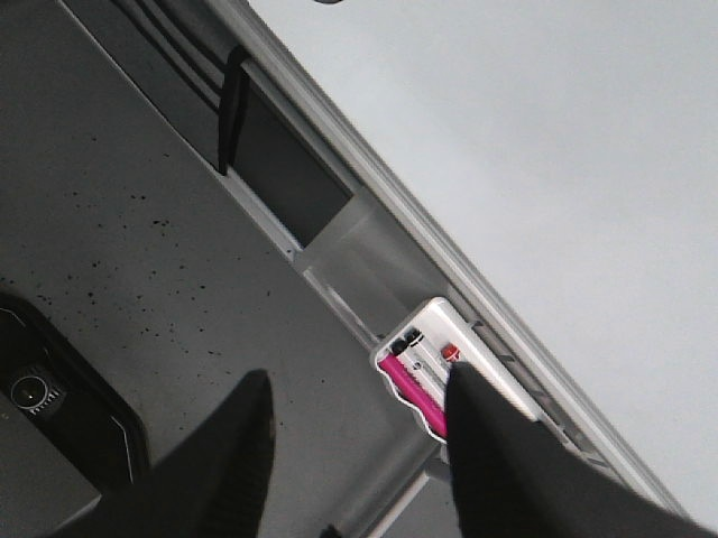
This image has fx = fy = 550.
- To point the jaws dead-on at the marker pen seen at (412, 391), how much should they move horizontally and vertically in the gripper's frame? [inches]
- 1.7 inches to the right and 7.6 inches down
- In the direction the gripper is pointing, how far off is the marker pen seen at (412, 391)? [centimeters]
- 28.8 centimeters
